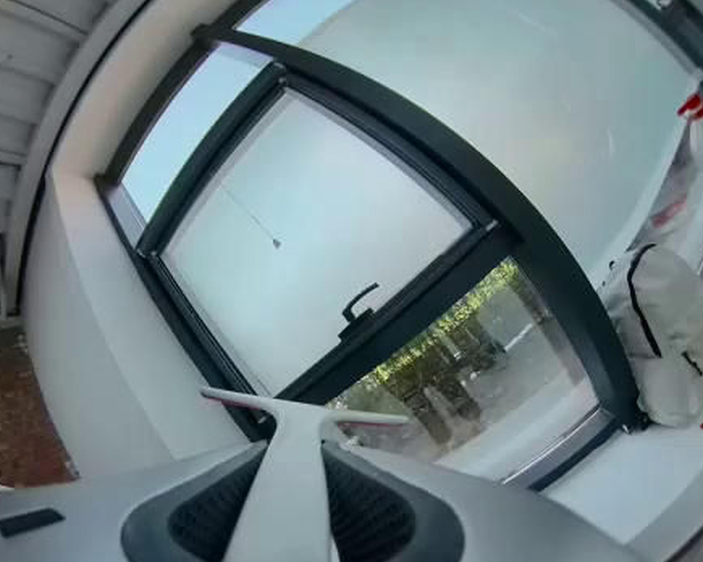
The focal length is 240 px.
Q: If I'm looking through this camera, how far away is pixel (230, 139) (centimetres)?
A: 73.4
Q: Which of pixel (76, 302) and pixel (146, 280) is at the greater distance from the camera?
A: pixel (146, 280)
Q: Range to pixel (123, 262) (centimetres)?
A: 69.3
Q: Need the farther of pixel (201, 173) and pixel (374, 336) from the camera.
A: pixel (201, 173)
